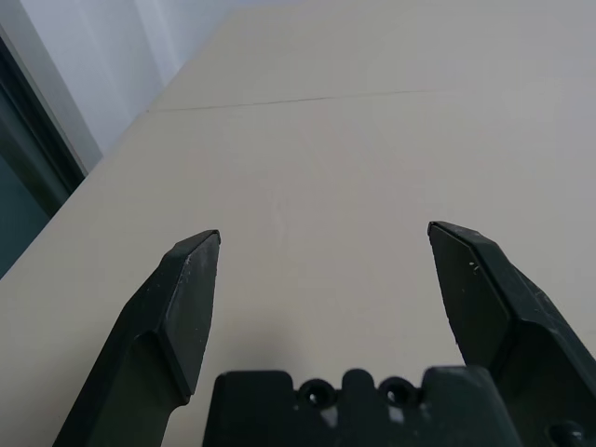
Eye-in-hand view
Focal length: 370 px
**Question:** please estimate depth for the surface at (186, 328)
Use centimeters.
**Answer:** about 9.0 cm

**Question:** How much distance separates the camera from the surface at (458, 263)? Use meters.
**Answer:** about 0.102 m

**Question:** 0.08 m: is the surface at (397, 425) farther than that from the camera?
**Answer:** no

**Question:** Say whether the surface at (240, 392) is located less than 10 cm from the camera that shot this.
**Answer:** yes

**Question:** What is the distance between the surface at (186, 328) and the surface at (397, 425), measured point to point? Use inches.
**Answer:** about 2.2 in

